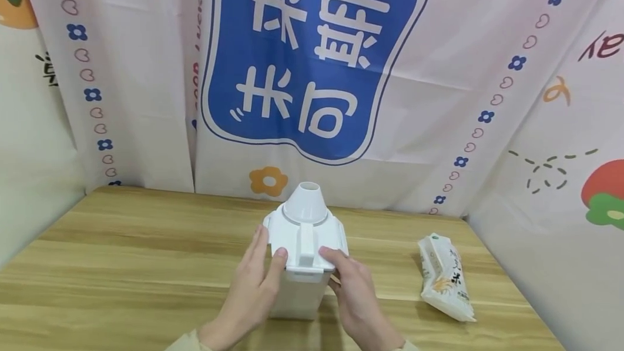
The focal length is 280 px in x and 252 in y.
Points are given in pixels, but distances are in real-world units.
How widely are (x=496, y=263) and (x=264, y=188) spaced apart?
601mm

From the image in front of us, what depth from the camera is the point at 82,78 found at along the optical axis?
1.922ft

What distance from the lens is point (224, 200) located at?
2.429 feet

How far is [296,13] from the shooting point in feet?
1.59

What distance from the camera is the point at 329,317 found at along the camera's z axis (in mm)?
500

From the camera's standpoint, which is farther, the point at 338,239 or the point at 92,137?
the point at 92,137

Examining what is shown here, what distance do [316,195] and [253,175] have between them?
0.29 meters

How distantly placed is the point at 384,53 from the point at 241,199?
1.717 feet

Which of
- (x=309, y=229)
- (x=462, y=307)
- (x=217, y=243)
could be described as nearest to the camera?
(x=309, y=229)

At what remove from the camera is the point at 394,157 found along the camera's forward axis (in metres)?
0.71

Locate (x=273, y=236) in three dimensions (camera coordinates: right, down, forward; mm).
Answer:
(-59, 104, 433)

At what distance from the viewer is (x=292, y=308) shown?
481 mm

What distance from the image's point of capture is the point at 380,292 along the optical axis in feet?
1.83

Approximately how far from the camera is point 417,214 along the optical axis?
2.717 ft

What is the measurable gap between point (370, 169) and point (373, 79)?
0.25 metres

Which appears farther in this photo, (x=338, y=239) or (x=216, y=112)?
(x=216, y=112)

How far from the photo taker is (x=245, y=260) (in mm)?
388

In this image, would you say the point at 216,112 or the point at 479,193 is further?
the point at 479,193

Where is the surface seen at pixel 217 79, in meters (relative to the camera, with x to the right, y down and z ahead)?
(-0.192, -0.217, 0.570)

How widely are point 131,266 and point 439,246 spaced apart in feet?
1.99

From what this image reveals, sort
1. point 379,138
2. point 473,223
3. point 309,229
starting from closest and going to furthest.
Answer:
point 309,229 → point 379,138 → point 473,223

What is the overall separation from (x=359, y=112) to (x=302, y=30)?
224 mm

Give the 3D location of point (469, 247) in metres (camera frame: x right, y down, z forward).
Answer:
(0.395, 0.201, 0.716)
